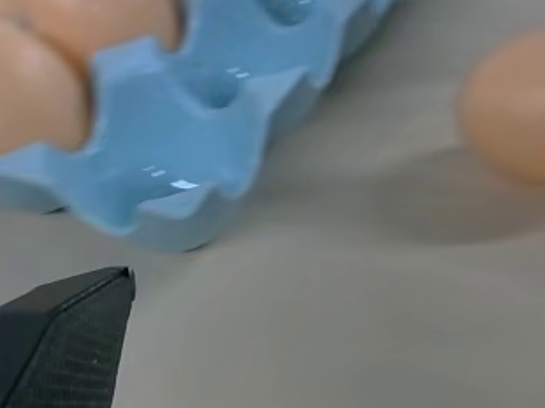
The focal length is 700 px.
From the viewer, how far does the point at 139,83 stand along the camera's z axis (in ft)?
0.59

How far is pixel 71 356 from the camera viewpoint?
7.8 cm

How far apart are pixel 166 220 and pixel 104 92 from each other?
38 millimetres

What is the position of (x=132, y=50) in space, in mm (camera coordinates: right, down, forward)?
(-36, -40, 188)

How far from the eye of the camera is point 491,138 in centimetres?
17.9

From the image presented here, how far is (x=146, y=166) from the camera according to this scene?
0.597 ft

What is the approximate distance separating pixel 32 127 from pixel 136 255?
1.64 inches

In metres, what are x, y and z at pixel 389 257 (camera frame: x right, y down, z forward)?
(0.028, 0.013, 0.167)

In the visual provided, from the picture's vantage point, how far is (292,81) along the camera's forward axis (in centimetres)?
18.5

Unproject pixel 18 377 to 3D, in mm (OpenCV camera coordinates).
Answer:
(-24, 17, 66)

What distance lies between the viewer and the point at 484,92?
180mm

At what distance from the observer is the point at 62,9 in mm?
193

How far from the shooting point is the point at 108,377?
0.303 feet

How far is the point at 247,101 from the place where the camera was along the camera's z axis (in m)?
0.18

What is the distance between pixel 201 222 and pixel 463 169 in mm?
73
